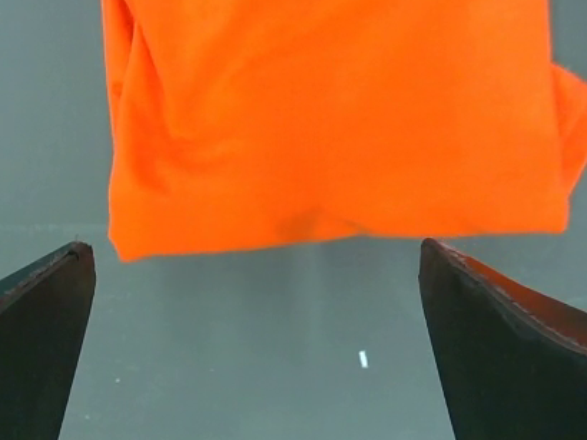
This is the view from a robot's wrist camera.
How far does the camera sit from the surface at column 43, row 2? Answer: 11.0 in.
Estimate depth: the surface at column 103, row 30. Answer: 10.9 in.
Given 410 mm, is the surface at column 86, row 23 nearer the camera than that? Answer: Yes.
